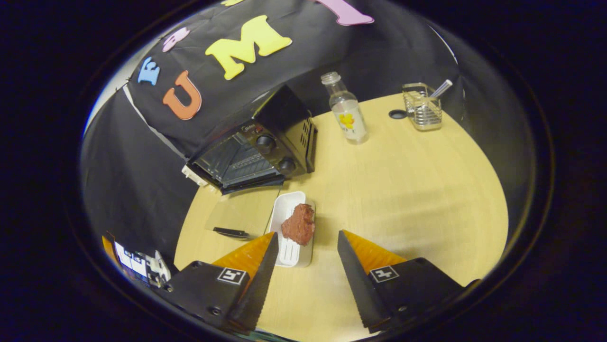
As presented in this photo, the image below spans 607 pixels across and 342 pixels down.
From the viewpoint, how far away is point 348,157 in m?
0.34

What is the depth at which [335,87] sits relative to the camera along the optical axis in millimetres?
248

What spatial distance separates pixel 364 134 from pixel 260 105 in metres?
0.24

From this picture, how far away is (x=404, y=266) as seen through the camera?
63 mm

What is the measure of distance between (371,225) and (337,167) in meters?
0.17

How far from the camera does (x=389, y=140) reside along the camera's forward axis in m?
0.30

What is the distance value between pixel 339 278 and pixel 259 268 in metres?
0.17

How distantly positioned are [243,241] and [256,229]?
57 millimetres

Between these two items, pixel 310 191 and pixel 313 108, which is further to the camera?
pixel 313 108

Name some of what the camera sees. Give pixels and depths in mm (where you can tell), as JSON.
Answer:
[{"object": "small clear bottle", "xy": [348, 116]}, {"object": "white tray", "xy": [287, 247], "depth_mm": 260}, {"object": "wire holder", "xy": [422, 107]}, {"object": "small dark disc", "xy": [397, 114], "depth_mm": 335}, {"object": "oven", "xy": [256, 147], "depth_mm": 287}]

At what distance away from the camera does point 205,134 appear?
738 millimetres

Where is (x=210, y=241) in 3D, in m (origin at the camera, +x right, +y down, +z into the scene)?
(-0.319, 0.257, 0.393)

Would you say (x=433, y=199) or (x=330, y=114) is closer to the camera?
(x=433, y=199)

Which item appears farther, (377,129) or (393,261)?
(377,129)

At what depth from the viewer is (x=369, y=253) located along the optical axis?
0.307ft

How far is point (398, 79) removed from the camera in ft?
1.32

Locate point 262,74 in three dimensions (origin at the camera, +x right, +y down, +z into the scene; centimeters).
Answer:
(-17.1, -45.4, 47.0)

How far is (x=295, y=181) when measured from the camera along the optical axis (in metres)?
0.37
